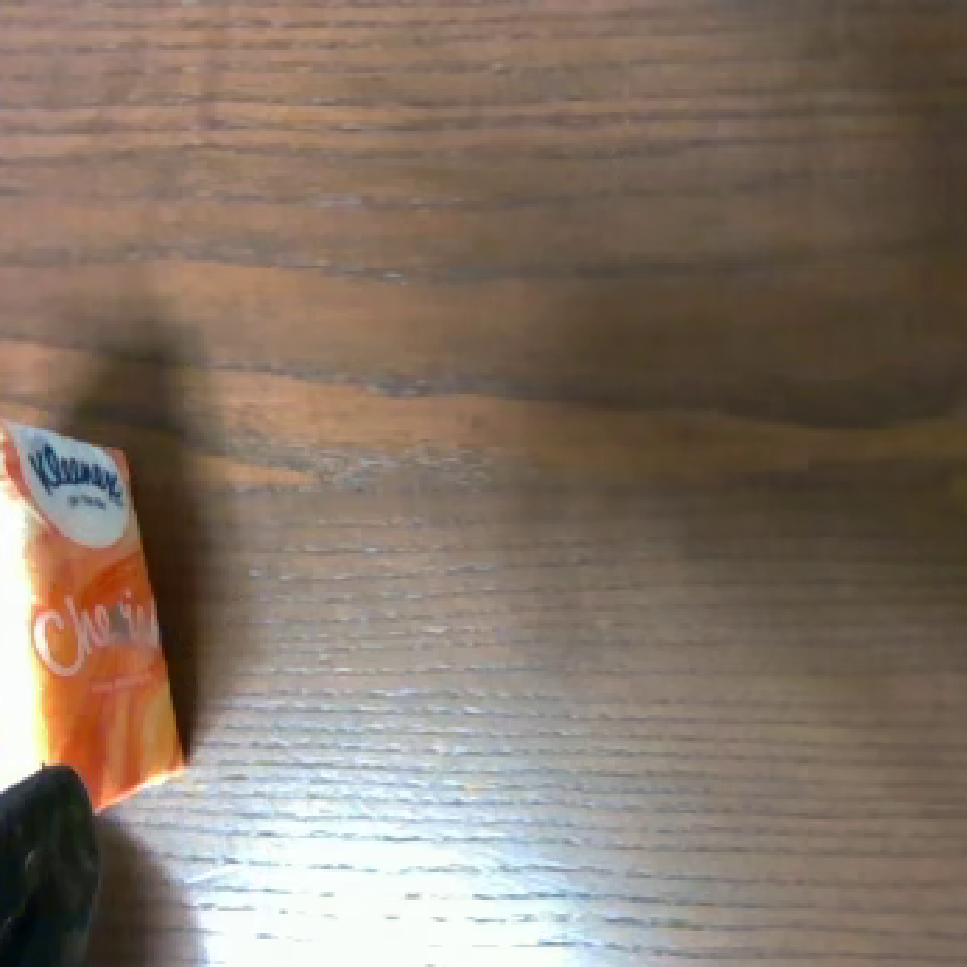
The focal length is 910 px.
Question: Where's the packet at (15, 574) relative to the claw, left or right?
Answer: left

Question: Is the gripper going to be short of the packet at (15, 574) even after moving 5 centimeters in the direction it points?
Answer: yes

